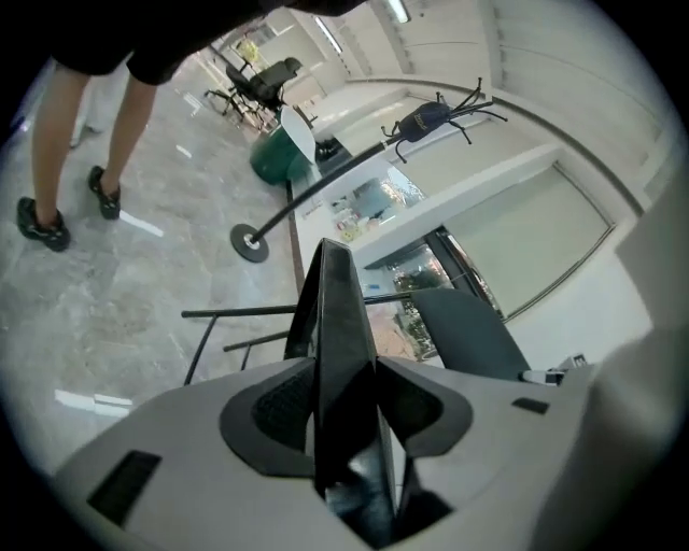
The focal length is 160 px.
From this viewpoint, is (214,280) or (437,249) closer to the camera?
(214,280)

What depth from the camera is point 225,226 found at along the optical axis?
0.840 metres

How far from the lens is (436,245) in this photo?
110.3 centimetres

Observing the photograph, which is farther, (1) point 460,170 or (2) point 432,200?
(1) point 460,170

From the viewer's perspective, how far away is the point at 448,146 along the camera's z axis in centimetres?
116.8

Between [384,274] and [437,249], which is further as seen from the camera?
[384,274]

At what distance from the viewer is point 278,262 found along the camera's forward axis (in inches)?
45.93

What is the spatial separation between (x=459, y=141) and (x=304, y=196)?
5.339 ft

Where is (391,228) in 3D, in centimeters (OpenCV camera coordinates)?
(27.9, -30.1, 98.7)

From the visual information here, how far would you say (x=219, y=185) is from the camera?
2.927 ft

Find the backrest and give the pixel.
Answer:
[463,329]

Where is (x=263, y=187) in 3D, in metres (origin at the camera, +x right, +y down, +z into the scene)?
(-0.856, -0.904, 1.434)

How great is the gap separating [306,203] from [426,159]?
125.3 cm

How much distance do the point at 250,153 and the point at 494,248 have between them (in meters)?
2.502

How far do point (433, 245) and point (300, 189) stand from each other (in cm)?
154.6

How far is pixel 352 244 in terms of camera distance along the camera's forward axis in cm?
108.9

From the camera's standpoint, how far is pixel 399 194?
1423 mm

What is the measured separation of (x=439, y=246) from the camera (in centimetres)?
108.6
